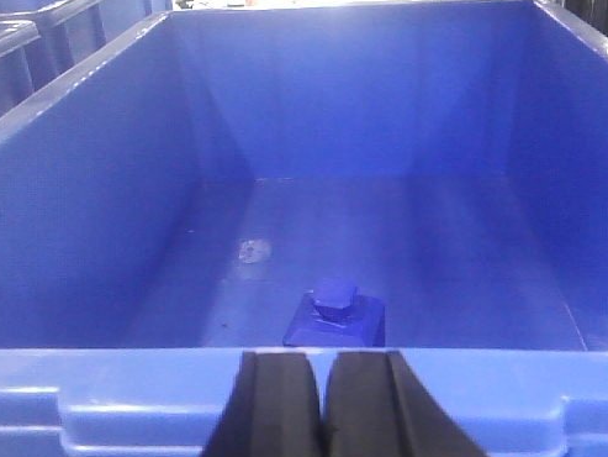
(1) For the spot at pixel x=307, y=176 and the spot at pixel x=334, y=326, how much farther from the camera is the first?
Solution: 12.0 in
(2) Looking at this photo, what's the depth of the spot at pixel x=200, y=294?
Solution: 18.0 in
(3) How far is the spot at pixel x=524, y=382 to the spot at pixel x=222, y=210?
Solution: 17.4 in
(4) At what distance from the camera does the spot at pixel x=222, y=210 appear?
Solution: 22.4 in
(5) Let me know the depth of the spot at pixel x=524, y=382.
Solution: 5.9 in
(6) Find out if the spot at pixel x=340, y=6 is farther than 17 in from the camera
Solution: yes
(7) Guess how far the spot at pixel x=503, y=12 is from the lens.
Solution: 21.2 in
